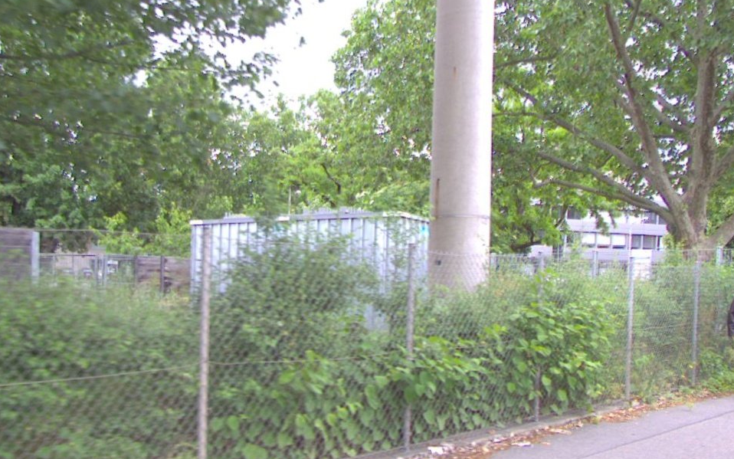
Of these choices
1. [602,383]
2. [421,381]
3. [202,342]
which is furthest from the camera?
[602,383]

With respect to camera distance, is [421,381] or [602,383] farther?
[602,383]

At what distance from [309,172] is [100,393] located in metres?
40.7

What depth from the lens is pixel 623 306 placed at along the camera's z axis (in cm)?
894

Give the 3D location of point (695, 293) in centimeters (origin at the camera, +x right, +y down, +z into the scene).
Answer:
(425, 83, 1069)

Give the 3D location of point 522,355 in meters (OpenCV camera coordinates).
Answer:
(1.38, 1.10, 7.09)

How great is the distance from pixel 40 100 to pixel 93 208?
27.7m

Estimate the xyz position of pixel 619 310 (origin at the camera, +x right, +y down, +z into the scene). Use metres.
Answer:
(2.51, 0.81, 8.08)

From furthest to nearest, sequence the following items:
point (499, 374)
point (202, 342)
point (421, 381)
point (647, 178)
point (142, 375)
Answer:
point (647, 178) > point (499, 374) > point (421, 381) > point (202, 342) > point (142, 375)

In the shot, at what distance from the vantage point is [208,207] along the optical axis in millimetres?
61003

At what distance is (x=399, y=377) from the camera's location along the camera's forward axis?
5.99 meters

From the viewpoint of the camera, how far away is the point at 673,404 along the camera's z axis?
8.86 metres

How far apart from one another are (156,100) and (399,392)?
2.95m

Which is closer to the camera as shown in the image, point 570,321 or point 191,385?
point 191,385

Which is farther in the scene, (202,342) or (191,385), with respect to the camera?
(202,342)

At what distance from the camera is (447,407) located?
6.53 metres

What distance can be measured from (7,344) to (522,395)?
16.6 ft

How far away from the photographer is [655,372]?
9584 millimetres

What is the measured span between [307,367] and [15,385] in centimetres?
210

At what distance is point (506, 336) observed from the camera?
7220 millimetres

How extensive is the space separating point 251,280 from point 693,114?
2505 cm

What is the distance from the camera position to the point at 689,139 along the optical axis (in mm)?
25418

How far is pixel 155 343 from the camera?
4.57 m
